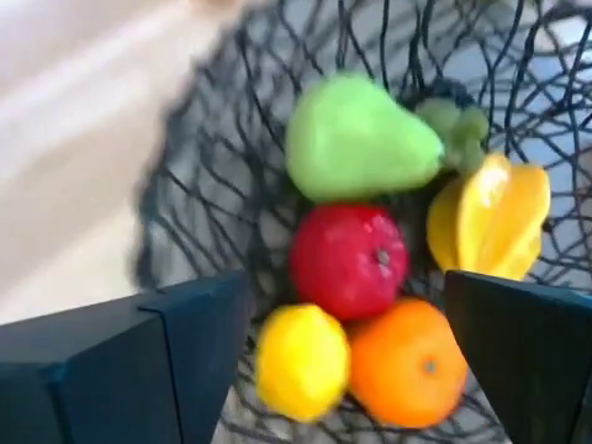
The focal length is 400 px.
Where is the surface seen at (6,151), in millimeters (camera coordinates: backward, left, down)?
(-247, 175, -43)

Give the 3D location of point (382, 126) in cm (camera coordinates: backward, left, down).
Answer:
(-20.9, -4.6, -5.0)

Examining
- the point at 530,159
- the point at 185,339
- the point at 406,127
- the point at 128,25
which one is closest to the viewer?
the point at 185,339

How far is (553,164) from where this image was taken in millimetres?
342

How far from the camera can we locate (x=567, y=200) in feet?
1.128

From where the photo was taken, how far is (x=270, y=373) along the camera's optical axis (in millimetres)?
206

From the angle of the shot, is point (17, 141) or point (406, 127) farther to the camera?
point (17, 141)

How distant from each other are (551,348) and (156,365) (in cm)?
6.6

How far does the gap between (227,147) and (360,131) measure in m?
0.105

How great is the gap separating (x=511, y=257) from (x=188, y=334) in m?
0.224

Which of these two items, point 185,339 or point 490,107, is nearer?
point 185,339

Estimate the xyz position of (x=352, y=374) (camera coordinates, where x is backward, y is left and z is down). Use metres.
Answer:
(-0.229, -0.033, 0.088)

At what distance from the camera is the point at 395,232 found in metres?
0.232

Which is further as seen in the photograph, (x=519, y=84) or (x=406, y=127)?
(x=519, y=84)

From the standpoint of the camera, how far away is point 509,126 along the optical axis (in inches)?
11.73

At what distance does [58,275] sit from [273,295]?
131 mm

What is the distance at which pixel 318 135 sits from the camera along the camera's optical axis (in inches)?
8.50

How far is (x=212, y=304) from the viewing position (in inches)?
3.19

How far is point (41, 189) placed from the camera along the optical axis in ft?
0.815

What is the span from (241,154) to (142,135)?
65mm

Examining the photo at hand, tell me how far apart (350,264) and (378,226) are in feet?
0.093

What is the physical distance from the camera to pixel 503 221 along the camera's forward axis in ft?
0.798

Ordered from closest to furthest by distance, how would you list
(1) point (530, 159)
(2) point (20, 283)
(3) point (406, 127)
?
(3) point (406, 127) < (2) point (20, 283) < (1) point (530, 159)
